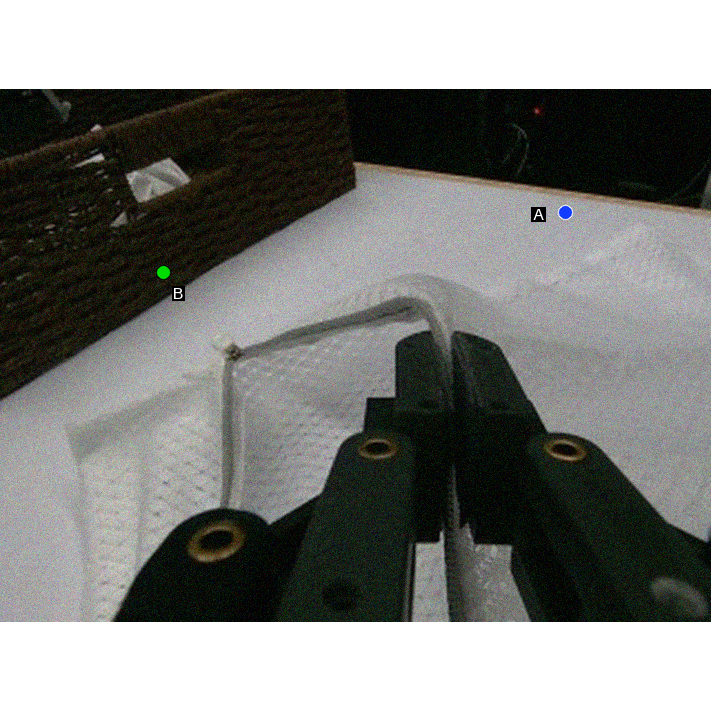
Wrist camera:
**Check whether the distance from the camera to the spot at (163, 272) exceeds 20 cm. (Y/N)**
Y

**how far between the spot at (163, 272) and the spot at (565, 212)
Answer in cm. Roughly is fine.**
Approximately 32 cm

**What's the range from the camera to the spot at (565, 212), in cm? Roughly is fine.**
Approximately 38 cm

